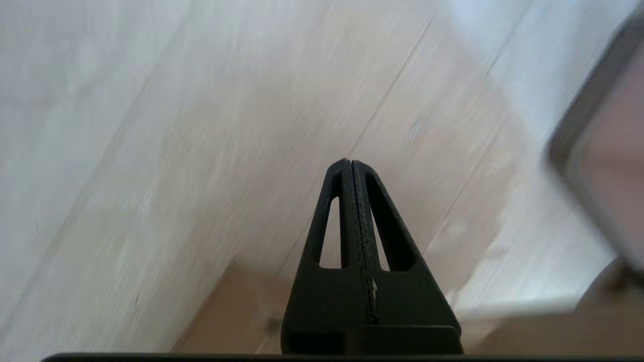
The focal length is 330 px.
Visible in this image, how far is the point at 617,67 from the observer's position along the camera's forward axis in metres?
0.393

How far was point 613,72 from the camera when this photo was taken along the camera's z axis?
392 mm
